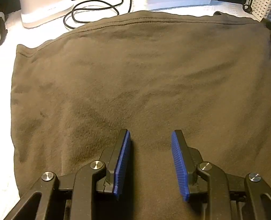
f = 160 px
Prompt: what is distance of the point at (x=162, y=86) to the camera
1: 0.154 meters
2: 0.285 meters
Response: 1

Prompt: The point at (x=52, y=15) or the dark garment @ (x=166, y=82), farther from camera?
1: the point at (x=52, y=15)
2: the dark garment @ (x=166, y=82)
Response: 1

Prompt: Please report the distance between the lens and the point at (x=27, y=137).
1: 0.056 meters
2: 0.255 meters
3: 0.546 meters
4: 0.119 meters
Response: 4

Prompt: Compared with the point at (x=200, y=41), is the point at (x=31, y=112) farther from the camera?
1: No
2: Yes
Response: 1

